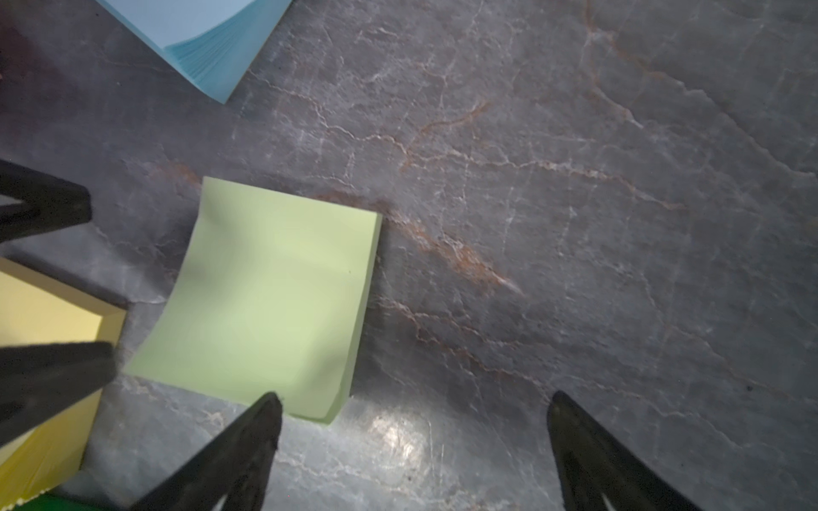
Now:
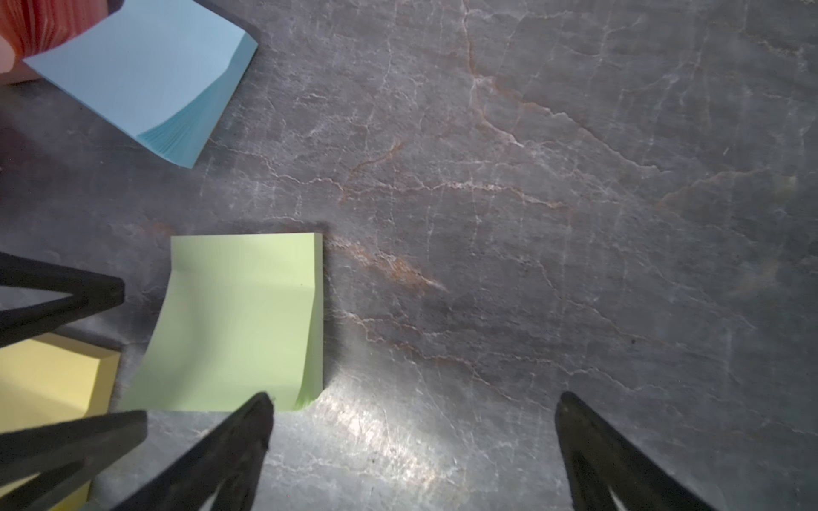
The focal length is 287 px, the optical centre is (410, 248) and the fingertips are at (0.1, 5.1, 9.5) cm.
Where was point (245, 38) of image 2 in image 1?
out of view
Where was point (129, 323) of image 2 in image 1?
[138, 278]
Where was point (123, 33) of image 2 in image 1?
out of view
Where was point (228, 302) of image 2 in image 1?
[256, 271]
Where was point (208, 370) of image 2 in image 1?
[226, 350]
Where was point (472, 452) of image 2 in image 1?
[529, 487]
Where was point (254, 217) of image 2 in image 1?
[295, 173]
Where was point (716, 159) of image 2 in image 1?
out of view
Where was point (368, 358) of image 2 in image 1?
[416, 360]
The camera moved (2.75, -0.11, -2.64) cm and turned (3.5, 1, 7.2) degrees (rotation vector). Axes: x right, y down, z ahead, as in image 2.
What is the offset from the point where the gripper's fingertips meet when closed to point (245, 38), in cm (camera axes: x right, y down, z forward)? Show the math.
In image 1: out of view, so can't triangulate
Depth by eye: about 15.3 cm
Right of the camera: about -8.9 cm
Down from the camera: about -10.5 cm
From the fingertips = (right, down, depth) - fingertips = (-8.9, -10.5, 15.3) - (0.1, 5.1, 9.5) = (-9.0, -15.6, 5.8) cm
Is that point where the fingertips would close? no
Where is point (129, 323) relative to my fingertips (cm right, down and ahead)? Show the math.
In image 1: (138, 278)
Lens distortion: small
With the camera's turn undone = (138, 278) rotated by (-3.5, -1, -7.2) degrees = (132, 332)
Shift in y = 332 - 323 = 9 px, too small to triangulate
Depth by eye: about 15.7 cm
Right of the camera: about -15.5 cm
Down from the camera: about 3.8 cm
From the fingertips = (right, down, depth) - fingertips = (-15.5, 3.8, 15.7) - (0.1, 5.1, 9.5) = (-15.6, -1.3, 6.2) cm
Is that point where the fingertips would close? no
